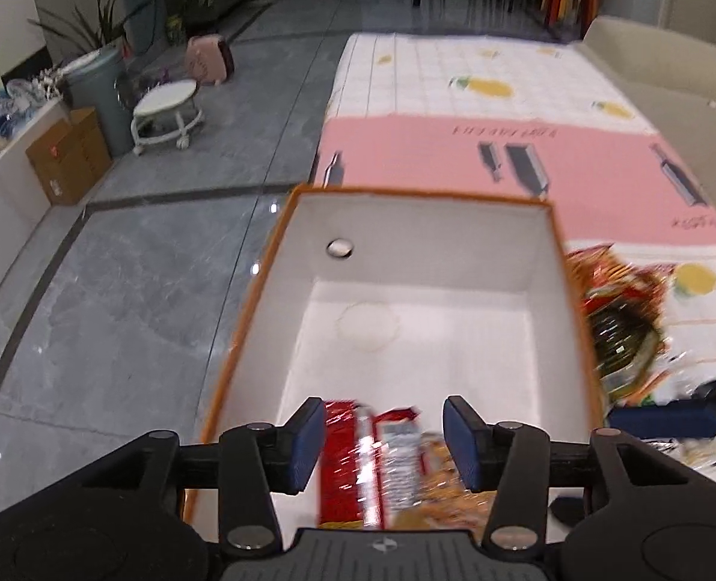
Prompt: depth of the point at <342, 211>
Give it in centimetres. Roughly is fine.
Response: 37

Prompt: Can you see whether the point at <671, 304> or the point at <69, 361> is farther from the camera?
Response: point at <69, 361>

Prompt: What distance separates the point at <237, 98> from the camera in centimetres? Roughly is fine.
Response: 173

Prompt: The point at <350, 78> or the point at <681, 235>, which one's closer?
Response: point at <681, 235>

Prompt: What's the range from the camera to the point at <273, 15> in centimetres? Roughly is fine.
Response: 279

